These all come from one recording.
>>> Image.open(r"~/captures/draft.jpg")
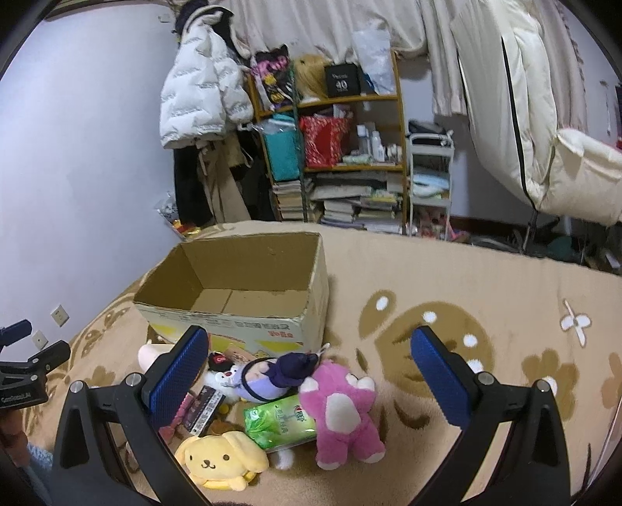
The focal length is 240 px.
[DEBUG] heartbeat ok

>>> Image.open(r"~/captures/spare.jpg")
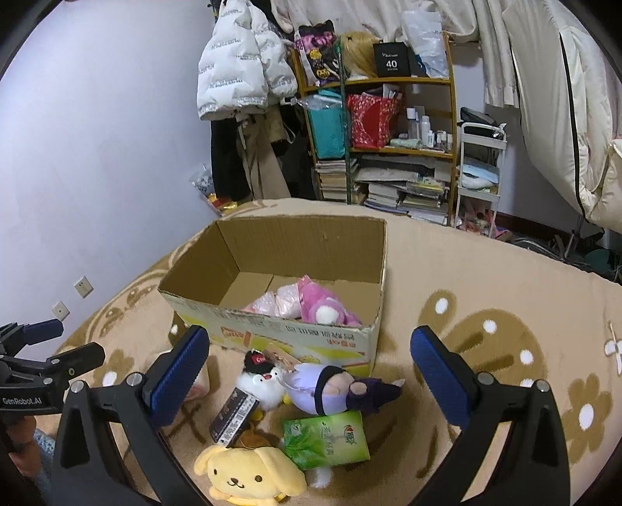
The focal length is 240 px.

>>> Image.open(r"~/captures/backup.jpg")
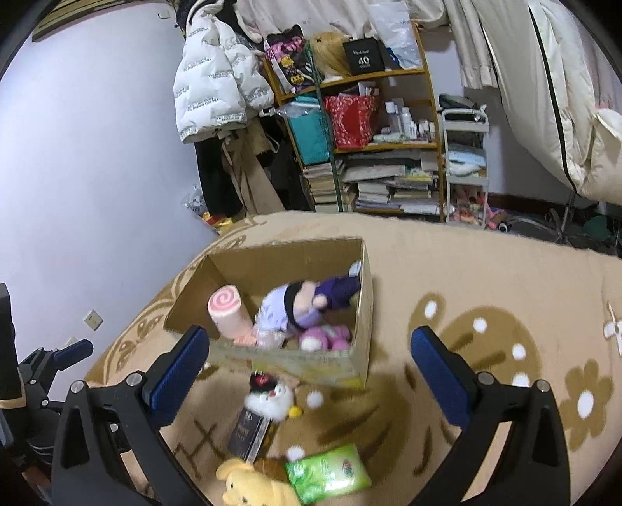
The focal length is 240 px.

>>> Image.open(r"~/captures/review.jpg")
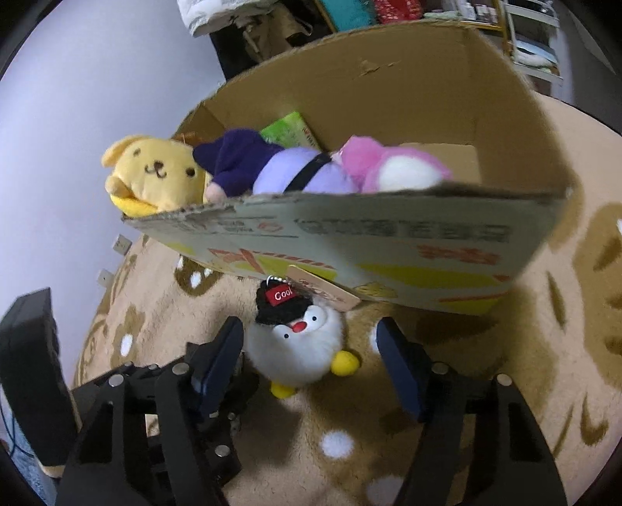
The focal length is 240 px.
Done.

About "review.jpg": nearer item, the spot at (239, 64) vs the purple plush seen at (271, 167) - The purple plush seen at (271, 167).
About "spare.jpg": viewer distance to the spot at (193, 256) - 0.30 metres.
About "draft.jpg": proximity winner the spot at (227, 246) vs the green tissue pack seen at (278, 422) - The green tissue pack seen at (278, 422).
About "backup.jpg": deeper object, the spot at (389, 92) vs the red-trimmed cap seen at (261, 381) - The spot at (389, 92).
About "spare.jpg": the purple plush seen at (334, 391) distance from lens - 0.18 metres.
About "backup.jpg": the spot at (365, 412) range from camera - 0.23 metres.
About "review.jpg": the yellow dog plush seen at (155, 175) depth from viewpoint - 0.12 metres.
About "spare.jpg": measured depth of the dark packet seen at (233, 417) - 0.19 metres.
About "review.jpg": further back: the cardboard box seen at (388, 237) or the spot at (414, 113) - The spot at (414, 113).
